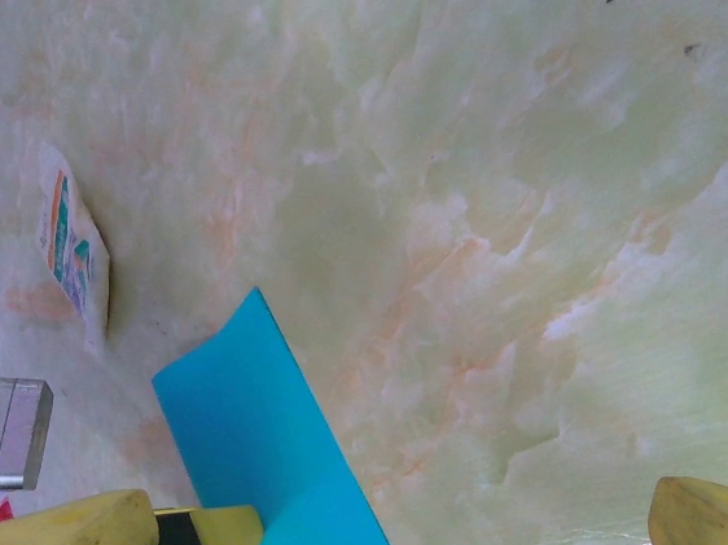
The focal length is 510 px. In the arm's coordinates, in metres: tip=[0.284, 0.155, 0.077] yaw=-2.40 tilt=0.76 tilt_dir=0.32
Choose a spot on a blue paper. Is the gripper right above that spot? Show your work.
Blue paper: at (257, 445)
Spot straight below the gripper: (552, 412)
Offset right in the image ≈ -0.142 m
Offset up in the image ≈ -0.046 m
Image right, in the arm's axes = (cos(yaw), sin(yaw)) = (cos(-2.40), sin(-2.40)) = (-0.737, -0.675)
Image up, in the arm's axes = (-sin(yaw), cos(yaw)) = (0.675, -0.737)
Move = offset right × image right + offset up × image up = -0.142 × (-0.737, -0.675) + (-0.046) × (0.675, -0.737) = (0.074, 0.130) m
New position = tip + move = (0.284, 0.155) + (0.074, 0.130) = (0.358, 0.285) m
Distance to move = √(0.074² + 0.130²) = 0.150 m
Lined up (within 0.02 m)? 0.150 ≥ 0.02, so no
